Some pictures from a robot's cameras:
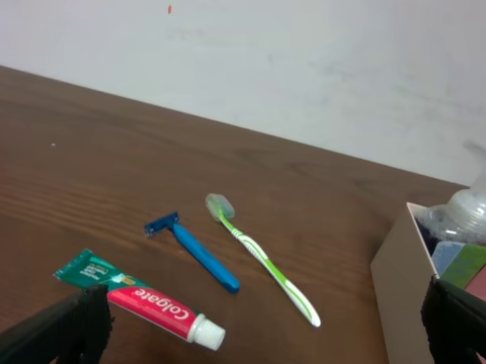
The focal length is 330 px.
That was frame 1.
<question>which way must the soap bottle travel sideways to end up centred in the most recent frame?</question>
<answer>Left</answer>
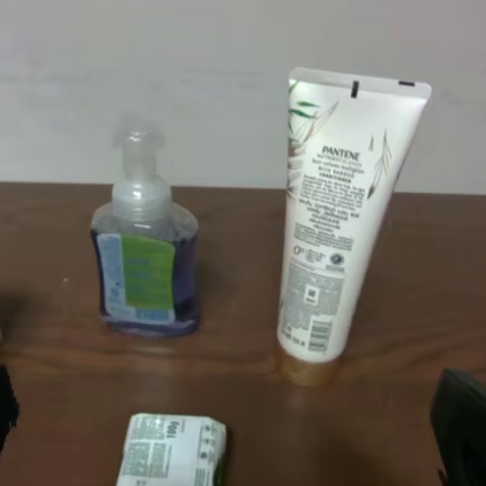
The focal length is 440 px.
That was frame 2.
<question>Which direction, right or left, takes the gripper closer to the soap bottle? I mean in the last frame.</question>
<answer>Left</answer>
